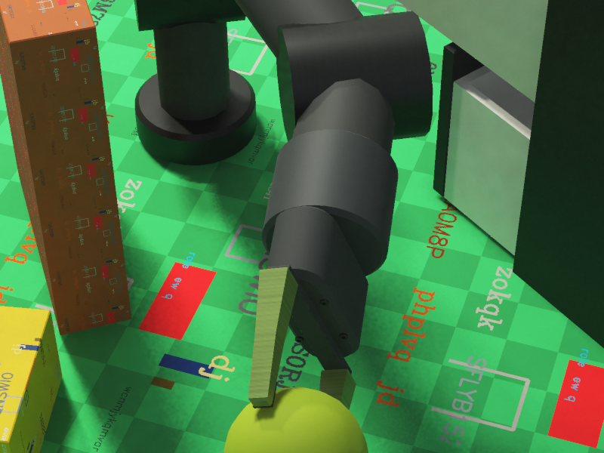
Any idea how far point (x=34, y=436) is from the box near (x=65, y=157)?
19.7 cm
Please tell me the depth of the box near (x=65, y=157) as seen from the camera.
106.2 cm
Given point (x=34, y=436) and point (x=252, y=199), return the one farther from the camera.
point (x=252, y=199)
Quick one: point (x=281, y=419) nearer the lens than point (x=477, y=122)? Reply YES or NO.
YES
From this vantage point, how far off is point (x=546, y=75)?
107.9 cm
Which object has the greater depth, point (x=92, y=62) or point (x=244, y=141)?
point (x=244, y=141)
